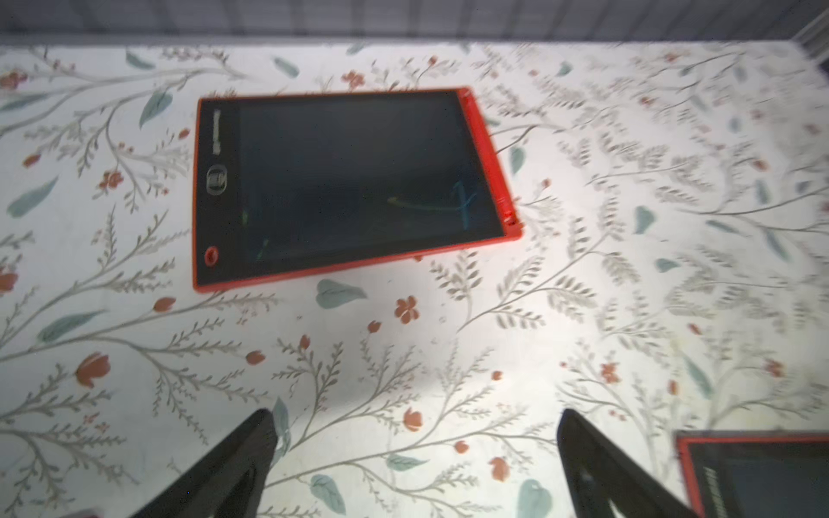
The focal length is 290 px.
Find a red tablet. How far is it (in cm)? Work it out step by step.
Position in the image: (338, 180)
Edges: (194, 195), (505, 182)
Apparent size = sqrt((505 - 194)**2 + (195 - 182)**2) = 311 px
True size ~ 22.5 cm
Depth = focal length * true size / apparent size = 290 * 22.5 / 311 = 21.0 cm
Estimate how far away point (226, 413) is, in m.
0.156
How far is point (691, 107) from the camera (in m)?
0.312
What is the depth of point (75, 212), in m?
0.181
